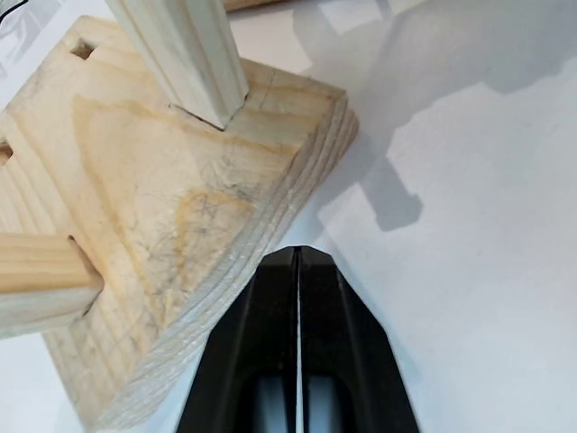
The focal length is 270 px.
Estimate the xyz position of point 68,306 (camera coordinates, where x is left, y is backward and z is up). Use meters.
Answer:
(0.092, -0.111, -0.028)

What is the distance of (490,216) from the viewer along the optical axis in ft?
0.35

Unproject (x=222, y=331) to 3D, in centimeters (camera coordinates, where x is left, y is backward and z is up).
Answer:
(1.6, -6.2, -2.2)

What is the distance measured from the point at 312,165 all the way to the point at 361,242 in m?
0.04

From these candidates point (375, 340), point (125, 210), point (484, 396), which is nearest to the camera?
point (375, 340)

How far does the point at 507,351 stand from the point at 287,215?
0.314ft

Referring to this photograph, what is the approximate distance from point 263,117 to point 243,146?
0.01m

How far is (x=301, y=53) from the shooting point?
0.16m

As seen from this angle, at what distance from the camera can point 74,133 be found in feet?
0.48

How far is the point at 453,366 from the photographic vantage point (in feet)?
0.33

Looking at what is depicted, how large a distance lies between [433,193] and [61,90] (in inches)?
8.42

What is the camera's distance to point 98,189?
129 millimetres

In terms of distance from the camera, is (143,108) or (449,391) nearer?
(449,391)

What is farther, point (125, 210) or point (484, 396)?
point (125, 210)

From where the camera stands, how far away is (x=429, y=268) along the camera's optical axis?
11.0cm

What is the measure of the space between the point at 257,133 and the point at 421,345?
0.10 metres

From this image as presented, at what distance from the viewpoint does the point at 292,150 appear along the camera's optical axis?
0.10 meters

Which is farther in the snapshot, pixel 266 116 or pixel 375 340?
pixel 266 116

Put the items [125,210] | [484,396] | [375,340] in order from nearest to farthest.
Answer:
[375,340]
[484,396]
[125,210]

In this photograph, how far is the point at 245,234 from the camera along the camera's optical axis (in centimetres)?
10.4

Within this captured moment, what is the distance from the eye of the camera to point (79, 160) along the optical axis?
139 mm

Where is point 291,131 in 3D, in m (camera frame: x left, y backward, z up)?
(0.001, -0.107, 0.041)

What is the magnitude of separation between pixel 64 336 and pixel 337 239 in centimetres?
13.0
